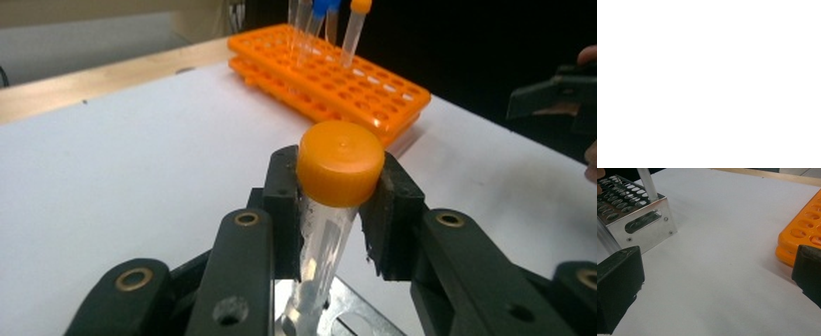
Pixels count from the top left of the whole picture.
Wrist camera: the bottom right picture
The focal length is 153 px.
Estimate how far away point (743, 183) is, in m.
0.42
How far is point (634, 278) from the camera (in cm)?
7.5
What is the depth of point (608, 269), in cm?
6.3
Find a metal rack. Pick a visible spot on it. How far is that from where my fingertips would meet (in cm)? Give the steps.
Where the fingertips would meet: at (718, 260), depth: about 11.2 cm
Metal rack: at (633, 211), depth: about 22.7 cm
Ahead = object depth - fingertip depth = 22.7 - 11.2 = 11.5 cm
Right of the fingertips: about -11.8 cm
Down from the fingertips: about -6.7 cm
Total distance = sqrt(ahead^2 + right^2 + down^2) = sqrt(11.5^2 + (-11.8)^2 + (-6.7)^2) = 17.8 cm
